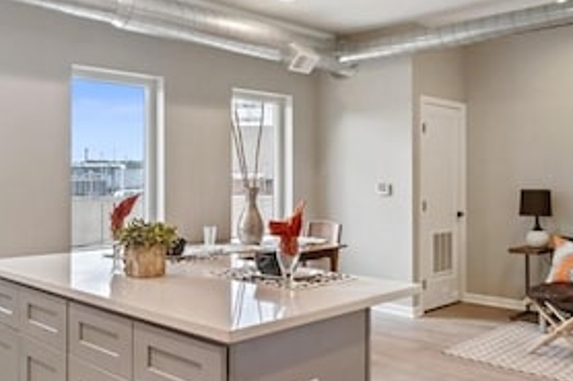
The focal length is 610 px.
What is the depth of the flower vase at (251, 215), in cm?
322.5
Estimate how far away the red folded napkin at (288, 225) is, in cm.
218.4
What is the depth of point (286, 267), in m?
2.213
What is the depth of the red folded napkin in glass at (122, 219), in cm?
269.9
